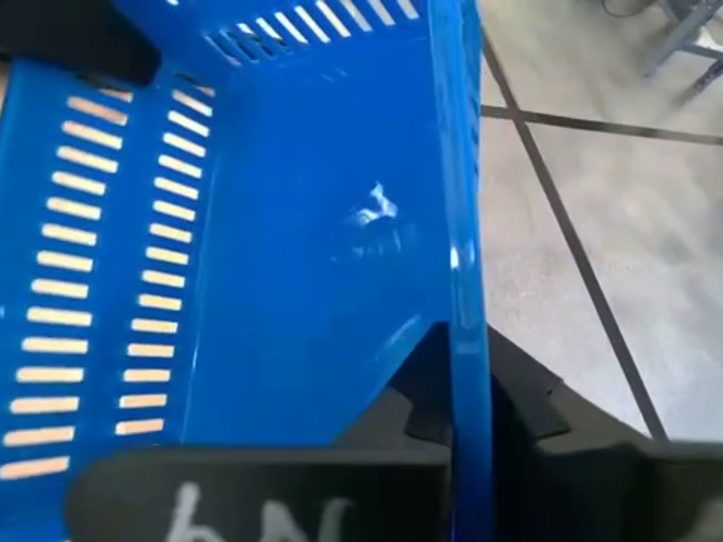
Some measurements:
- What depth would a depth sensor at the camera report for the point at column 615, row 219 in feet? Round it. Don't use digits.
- Seven feet
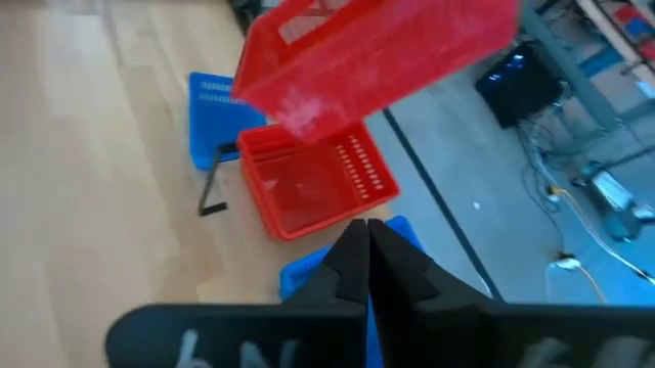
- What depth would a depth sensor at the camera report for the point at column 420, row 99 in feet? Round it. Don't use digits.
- Eight feet
